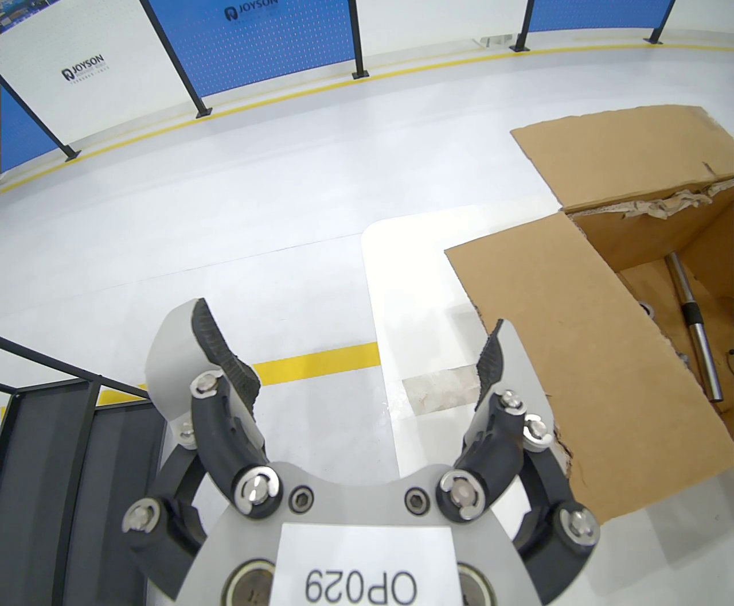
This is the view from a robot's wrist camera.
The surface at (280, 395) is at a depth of 1031 millimetres.
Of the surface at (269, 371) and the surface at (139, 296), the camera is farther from the surface at (139, 296).
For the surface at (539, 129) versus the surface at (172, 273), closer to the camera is the surface at (539, 129).
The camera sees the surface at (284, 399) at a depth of 1020 millimetres.
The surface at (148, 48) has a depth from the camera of 1919 millimetres.
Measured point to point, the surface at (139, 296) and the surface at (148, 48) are 2110 millimetres apart.
